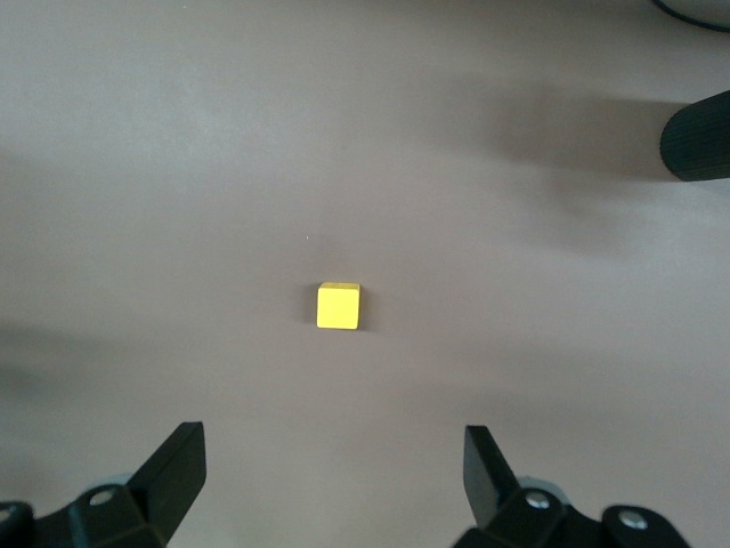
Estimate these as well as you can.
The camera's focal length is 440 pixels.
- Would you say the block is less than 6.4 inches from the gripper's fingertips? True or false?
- False.
